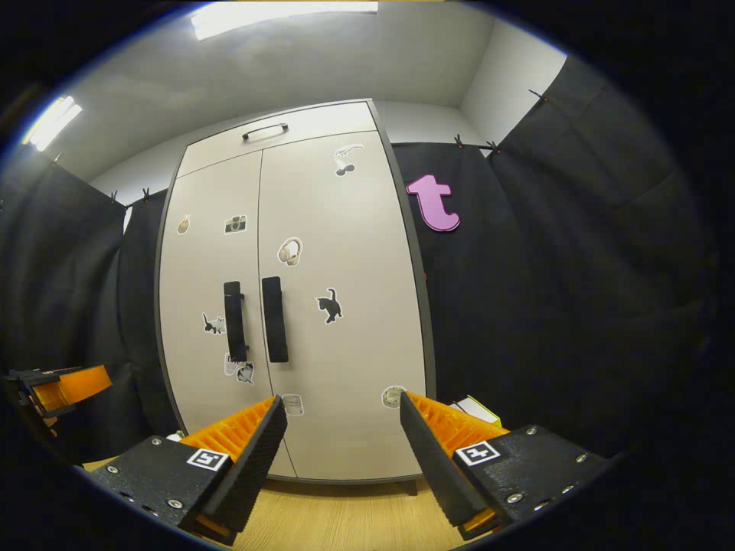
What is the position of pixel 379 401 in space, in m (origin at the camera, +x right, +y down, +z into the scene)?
(0.025, 0.231, 0.350)

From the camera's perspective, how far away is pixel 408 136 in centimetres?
150.3

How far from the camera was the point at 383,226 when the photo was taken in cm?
40.7

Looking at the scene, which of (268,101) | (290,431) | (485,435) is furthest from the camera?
(268,101)

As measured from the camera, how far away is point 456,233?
2.864 ft

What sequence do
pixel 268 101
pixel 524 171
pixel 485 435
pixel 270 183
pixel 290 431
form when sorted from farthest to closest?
pixel 268 101, pixel 524 171, pixel 270 183, pixel 290 431, pixel 485 435

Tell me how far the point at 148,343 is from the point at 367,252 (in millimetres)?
960

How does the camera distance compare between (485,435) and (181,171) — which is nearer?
(485,435)

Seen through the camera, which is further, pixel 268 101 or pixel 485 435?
pixel 268 101

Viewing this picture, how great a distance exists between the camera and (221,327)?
0.368 metres

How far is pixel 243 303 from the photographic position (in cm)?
37.8

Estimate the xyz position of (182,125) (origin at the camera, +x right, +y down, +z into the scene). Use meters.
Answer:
(-1.638, -1.639, 1.335)

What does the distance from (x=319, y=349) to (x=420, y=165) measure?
94.0 centimetres

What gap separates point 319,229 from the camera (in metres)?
0.404

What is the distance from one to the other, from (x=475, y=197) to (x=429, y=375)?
0.854 m

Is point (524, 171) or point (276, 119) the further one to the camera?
point (524, 171)

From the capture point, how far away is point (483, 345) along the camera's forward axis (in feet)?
2.564

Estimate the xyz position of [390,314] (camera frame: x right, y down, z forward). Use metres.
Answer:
(0.038, 0.070, 0.378)

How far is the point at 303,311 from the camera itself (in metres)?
0.378

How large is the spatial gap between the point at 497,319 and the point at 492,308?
0.171 feet

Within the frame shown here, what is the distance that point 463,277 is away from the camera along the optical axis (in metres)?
0.837

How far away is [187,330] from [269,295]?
0.208 m

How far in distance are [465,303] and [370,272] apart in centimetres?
56.3
